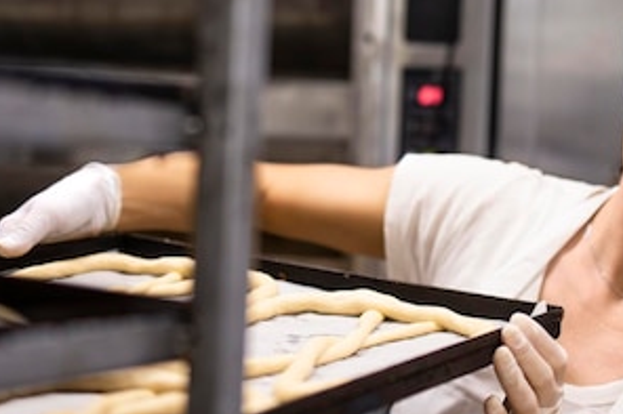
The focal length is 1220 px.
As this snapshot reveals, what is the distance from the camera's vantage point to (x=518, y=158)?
97.1 inches

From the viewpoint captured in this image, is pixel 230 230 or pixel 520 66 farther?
pixel 520 66

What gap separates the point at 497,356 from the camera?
1.21m

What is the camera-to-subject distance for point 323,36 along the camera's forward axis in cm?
266

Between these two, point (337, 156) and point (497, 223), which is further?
point (337, 156)

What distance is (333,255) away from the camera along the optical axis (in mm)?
2616

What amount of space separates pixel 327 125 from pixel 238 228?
190 cm

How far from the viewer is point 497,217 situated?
1667 mm

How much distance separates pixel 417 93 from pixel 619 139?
42 centimetres

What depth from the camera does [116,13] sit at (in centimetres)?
266

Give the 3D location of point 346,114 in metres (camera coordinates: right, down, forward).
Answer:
(0.07, -0.19, 2.54)

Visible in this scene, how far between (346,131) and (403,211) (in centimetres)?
85

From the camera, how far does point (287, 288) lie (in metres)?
1.40

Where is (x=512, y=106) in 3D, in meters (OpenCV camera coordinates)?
(0.41, -0.20, 2.47)

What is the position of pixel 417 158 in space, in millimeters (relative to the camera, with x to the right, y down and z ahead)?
(150, -68, 1727)

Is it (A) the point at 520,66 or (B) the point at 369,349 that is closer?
(B) the point at 369,349

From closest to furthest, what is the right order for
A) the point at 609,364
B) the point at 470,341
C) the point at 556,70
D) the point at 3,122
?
the point at 3,122 < the point at 470,341 < the point at 609,364 < the point at 556,70

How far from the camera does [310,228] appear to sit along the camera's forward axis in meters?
1.76

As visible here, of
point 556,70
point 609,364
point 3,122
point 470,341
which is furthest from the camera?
point 556,70

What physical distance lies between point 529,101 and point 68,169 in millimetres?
938

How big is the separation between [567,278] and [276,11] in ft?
3.98

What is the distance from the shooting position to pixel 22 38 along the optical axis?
269 cm

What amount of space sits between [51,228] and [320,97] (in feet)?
3.88
